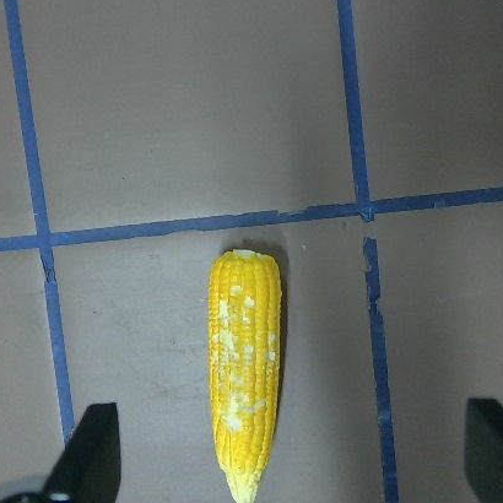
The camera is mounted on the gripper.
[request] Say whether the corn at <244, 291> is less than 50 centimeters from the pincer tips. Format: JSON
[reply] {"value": true}
